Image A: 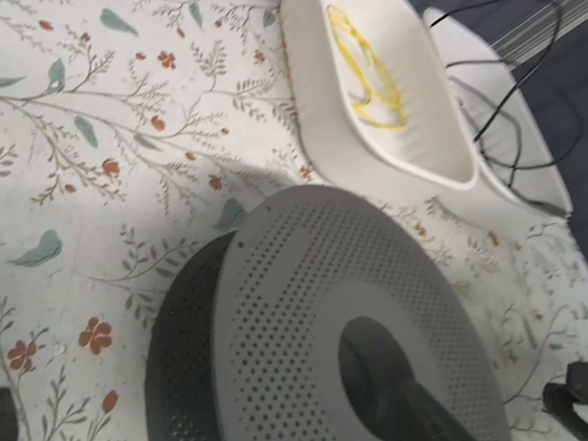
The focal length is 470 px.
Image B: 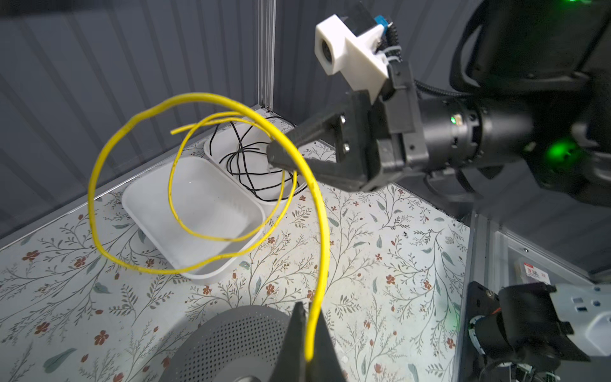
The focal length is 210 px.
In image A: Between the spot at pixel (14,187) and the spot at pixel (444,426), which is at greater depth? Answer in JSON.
{"result": "spot at pixel (14,187)"}
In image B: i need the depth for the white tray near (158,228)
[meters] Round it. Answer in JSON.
{"result_m": 0.41}
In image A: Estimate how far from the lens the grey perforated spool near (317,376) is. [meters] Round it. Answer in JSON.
{"result_m": 0.23}
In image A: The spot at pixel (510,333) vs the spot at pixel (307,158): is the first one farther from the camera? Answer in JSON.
{"result": true}
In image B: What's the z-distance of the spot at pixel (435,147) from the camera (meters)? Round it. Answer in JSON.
{"result_m": 0.15}
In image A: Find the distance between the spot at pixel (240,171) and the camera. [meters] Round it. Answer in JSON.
{"result_m": 0.34}
